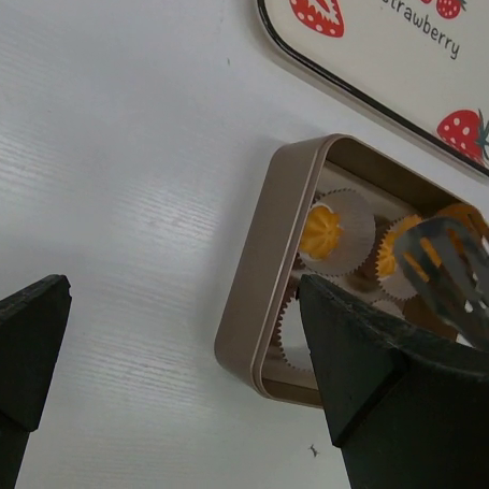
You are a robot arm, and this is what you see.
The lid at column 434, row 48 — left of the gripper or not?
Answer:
no
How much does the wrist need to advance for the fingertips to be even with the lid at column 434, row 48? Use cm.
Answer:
29.9 cm
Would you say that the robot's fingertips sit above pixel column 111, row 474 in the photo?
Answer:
yes
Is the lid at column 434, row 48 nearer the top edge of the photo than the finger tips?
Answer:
yes
